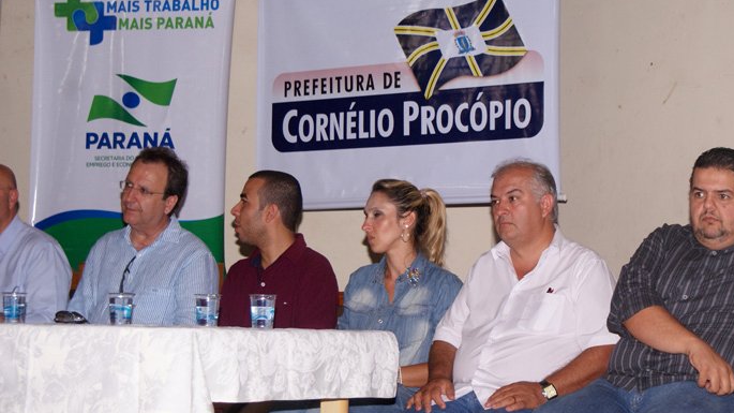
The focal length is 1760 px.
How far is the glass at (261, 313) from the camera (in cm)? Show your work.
Edge pixels: (262, 293), (262, 329)
Physical span ≈ 9.3 cm
Apparent span = 329 - 293 = 36 px
Distance from the camera = focal length * physical span / apparent span = 1760 * 9.3 / 36 = 454.7 cm
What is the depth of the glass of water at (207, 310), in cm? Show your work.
Edge pixels: (207, 294), (207, 326)
Physical span ≈ 8.8 cm
Apparent span = 326 - 294 = 32 px
Distance from the camera = focal length * physical span / apparent span = 1760 * 8.8 / 32 = 484.0 cm
